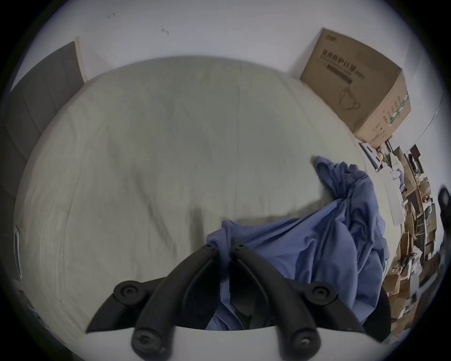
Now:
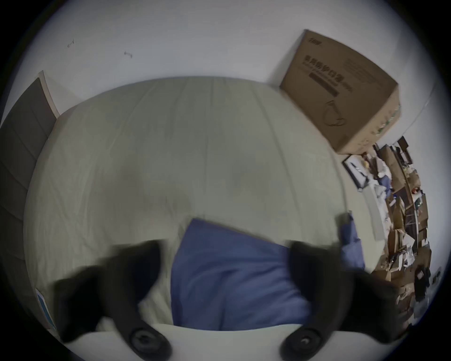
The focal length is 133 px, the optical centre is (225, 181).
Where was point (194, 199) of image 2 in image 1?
[229, 111]
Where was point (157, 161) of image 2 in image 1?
[195, 88]
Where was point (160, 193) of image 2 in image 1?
[197, 103]
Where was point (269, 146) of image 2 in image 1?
[293, 103]
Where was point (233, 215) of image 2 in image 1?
[267, 129]
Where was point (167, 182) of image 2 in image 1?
[204, 99]
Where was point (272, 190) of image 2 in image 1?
[300, 127]
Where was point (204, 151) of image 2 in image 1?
[238, 90]
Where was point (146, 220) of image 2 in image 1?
[178, 117]
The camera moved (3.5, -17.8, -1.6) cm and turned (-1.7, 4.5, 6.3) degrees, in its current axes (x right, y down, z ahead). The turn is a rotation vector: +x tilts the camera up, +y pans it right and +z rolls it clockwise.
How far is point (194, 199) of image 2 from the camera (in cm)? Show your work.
Same point in image 1: (229, 111)
Lens distortion: too large to triangulate
Depth by eye ~ 25.1 cm
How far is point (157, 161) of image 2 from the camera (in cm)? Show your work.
Same point in image 1: (195, 88)
Lens distortion: too large to triangulate
Depth by eye ~ 27.1 cm
